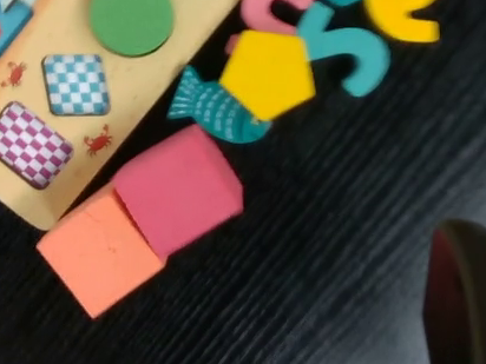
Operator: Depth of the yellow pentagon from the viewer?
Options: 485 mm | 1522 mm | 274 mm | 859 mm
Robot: 274 mm
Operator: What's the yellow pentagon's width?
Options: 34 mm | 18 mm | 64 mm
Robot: 34 mm
